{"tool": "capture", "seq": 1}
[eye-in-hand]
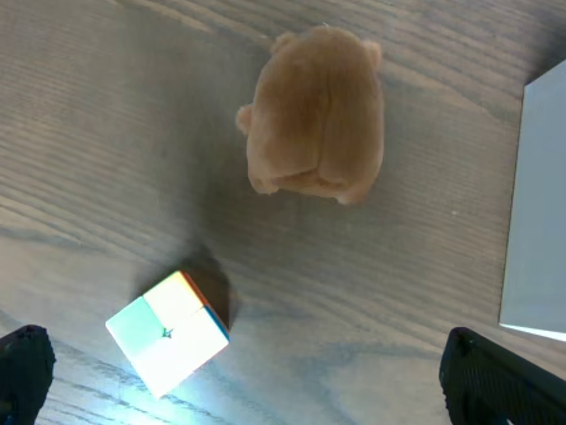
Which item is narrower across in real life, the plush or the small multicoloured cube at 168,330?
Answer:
small multicoloured cube
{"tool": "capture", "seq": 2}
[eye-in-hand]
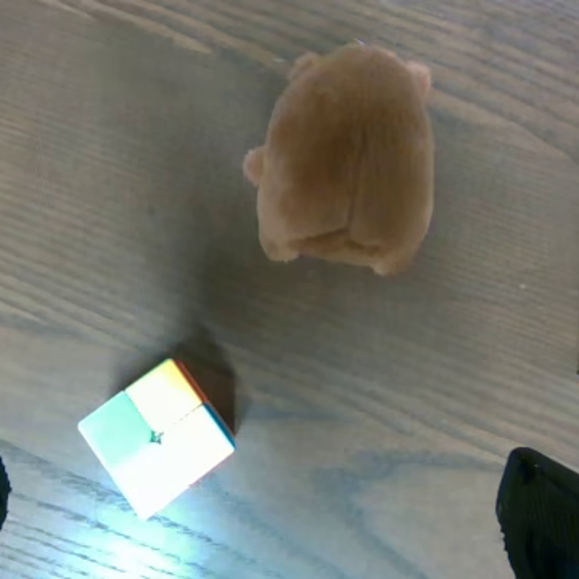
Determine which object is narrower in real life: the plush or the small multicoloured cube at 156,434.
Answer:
small multicoloured cube
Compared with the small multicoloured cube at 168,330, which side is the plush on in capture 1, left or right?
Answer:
right
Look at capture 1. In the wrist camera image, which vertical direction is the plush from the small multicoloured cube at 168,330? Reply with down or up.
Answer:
up
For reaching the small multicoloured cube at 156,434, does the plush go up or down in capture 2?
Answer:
down
